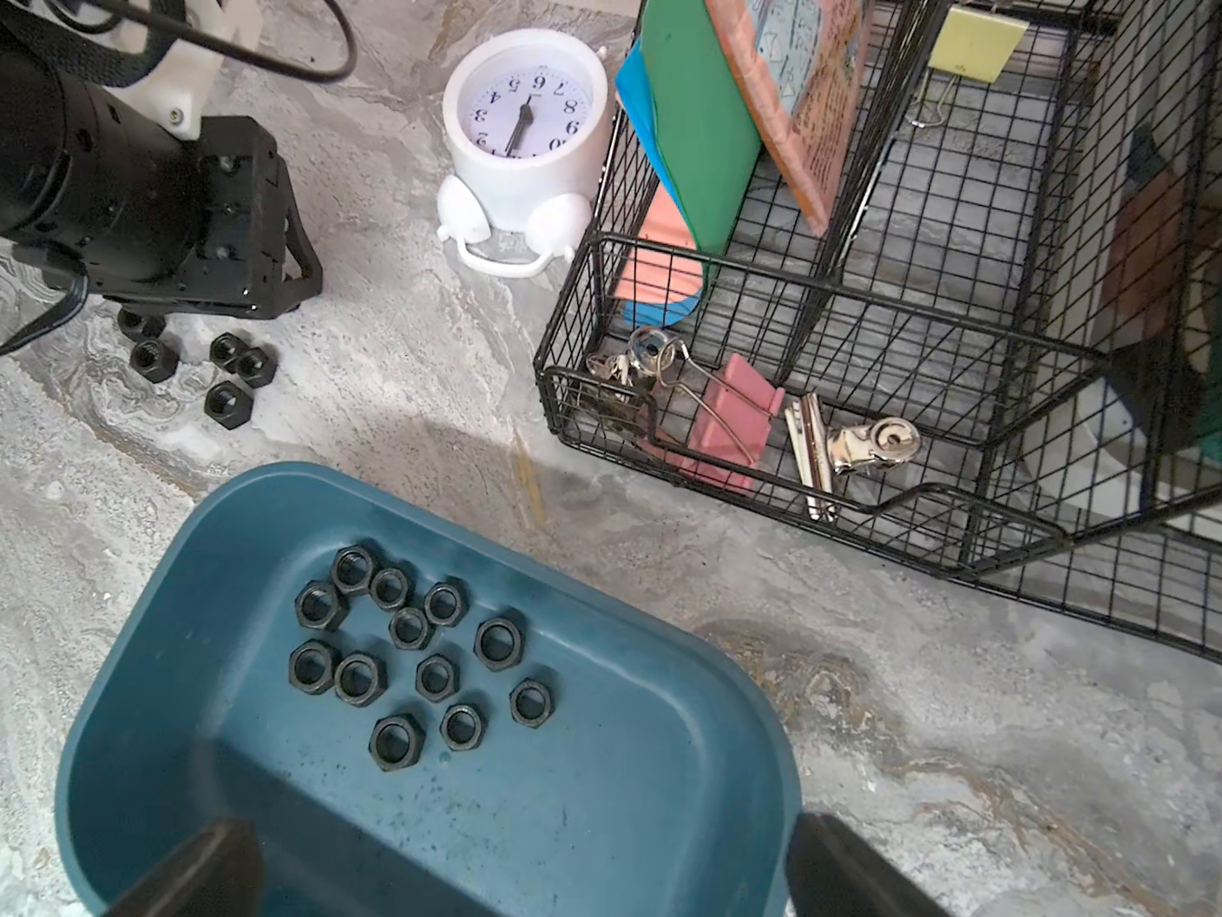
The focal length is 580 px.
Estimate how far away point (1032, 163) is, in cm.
30.0
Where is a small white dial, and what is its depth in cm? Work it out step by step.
Location: (523, 114)
Edge pixels: (460, 121), (590, 102)
Span in pixels = √((590 - 460)² + (121 - 102)²) = 131 px
Physical span ≈ 7.1 cm
Distance from the camera = focal length × physical span / span in pixels = 580 × 7.1 / 131 = 31.4 cm
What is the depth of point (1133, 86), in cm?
24.9
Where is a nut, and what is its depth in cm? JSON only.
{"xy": [397, 735], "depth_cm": 25.9}
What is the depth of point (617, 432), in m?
0.285
